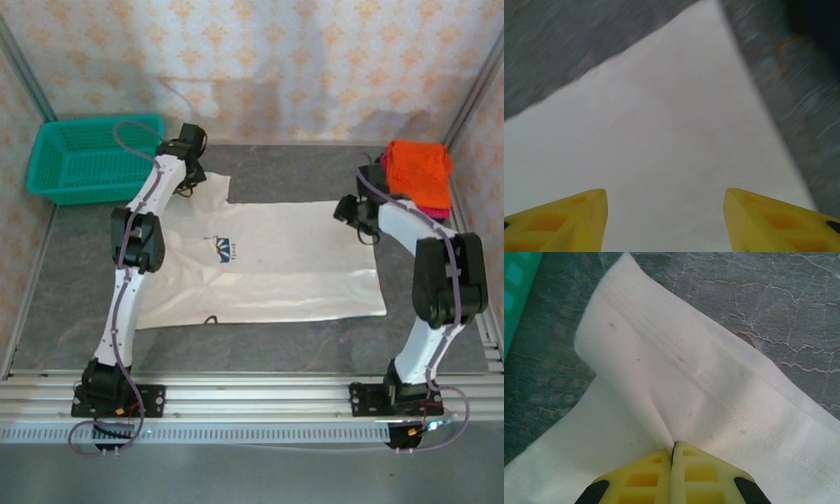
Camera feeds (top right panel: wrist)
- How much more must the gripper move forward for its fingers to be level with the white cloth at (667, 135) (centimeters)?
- 6.3 centimeters
